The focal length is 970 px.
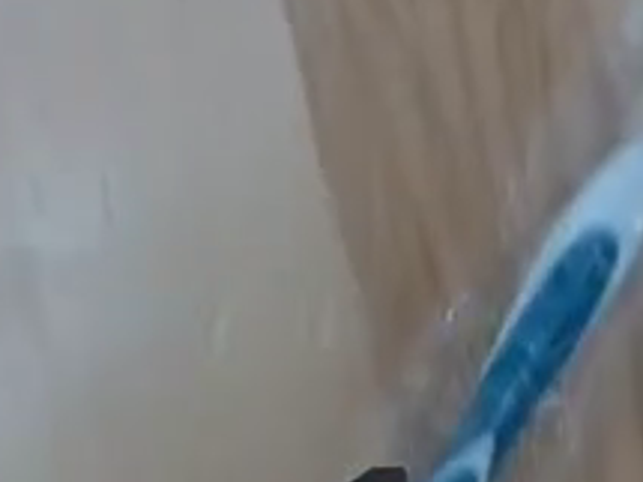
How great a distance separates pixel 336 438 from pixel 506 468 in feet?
0.097

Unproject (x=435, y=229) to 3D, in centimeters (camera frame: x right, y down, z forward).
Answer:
(2.0, -0.2, 16.6)

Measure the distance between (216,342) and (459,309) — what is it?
40 mm

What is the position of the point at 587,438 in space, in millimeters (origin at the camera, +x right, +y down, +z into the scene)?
(46, 35, 163)

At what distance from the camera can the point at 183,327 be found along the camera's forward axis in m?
0.166

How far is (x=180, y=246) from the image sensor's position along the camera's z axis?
166 mm

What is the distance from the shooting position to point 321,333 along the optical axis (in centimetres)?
16.5

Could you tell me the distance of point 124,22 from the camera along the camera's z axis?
0.551ft

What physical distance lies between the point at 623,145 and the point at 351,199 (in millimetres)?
48

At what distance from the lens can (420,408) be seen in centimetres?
16.4

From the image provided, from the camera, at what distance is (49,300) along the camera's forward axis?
6.54 inches

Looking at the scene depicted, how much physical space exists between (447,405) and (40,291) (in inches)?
2.66

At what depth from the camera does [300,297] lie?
0.166m

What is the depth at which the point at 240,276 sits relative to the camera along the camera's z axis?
0.544 ft
